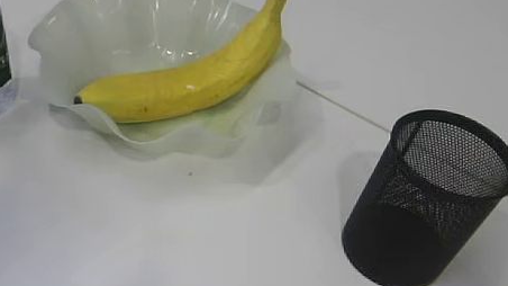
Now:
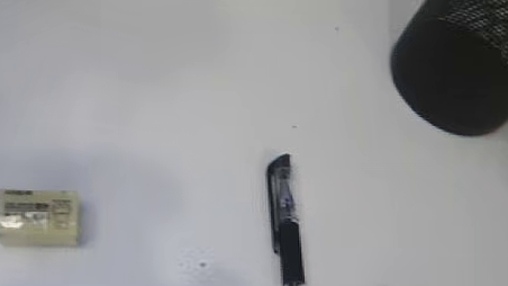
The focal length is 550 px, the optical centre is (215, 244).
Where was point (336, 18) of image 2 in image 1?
[298, 210]
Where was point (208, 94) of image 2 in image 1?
[203, 276]
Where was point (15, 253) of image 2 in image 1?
out of view
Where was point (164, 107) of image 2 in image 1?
out of view
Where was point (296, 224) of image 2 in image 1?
out of view
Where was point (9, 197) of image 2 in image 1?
out of view
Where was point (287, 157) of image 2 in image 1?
out of view
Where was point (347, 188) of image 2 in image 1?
out of view
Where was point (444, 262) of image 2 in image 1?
out of view
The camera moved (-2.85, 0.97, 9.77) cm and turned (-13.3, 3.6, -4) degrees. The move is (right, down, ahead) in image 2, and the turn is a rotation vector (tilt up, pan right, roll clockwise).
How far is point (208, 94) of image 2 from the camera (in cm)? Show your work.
In image 1: (203, 276)
Lens distortion: small
Corrected for the turn = (203, 276) rotated by (13.3, -3.6, 4) degrees = (170, 145)
Shift in y = 145 - 94 = 51 px
Pixels from centre = 145 - 244 = -99 px
Depth = (focal length * move down - pixels from centre * move ahead) / shift = (550 * 0.97 - (-99) * 9.77) / 51 = (533.5 - (-967.23)) / 51 = 1500.73 / 51 = 29.4 cm
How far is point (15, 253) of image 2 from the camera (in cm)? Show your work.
In image 1: out of view, so can't triangulate
Depth ≈ 23.7 cm
